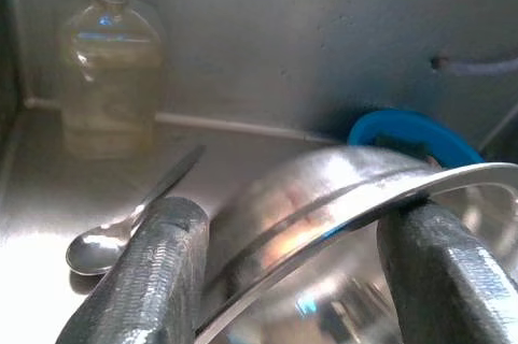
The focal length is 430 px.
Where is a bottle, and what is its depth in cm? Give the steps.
Position in the image: (111, 41)
Endpoints: (60, 55), (162, 56)
Apparent size = √((162 − 60)² + (56 − 55)²) = 102 px
Real size ≈ 7.2 cm
Depth = focal length × real size ÷ apparent size = 430 × 7.2 ÷ 102 = 30.4 cm
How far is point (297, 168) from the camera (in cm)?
11.5
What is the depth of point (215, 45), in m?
0.360
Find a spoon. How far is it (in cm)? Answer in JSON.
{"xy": [96, 249], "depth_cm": 31.5}
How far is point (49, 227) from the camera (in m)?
0.323
